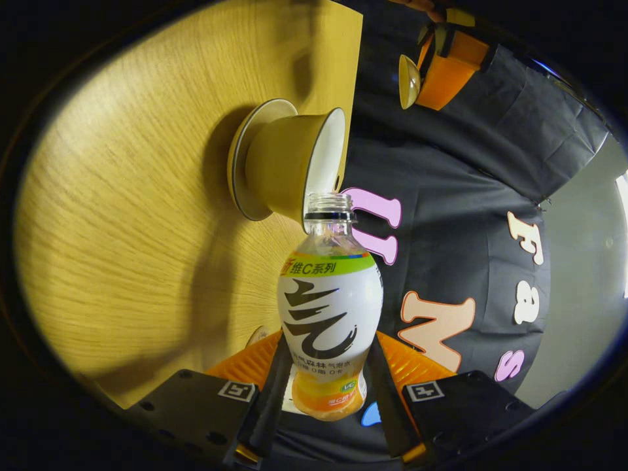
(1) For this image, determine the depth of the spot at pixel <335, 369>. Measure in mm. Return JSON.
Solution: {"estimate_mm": 102}
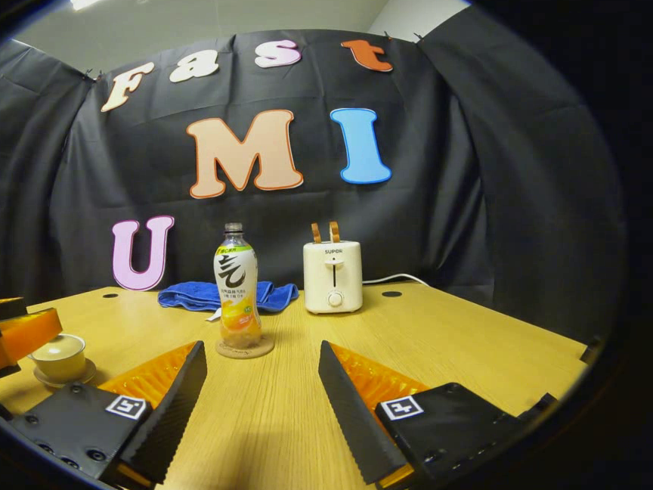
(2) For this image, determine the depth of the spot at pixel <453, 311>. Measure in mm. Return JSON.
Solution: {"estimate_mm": 473}
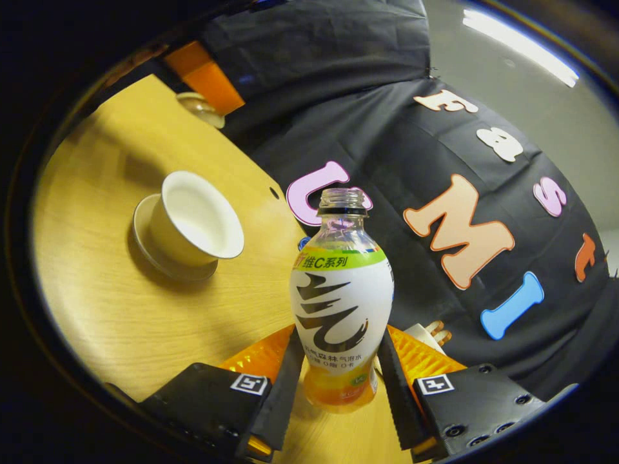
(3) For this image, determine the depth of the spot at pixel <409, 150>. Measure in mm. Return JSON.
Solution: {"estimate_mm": 750}
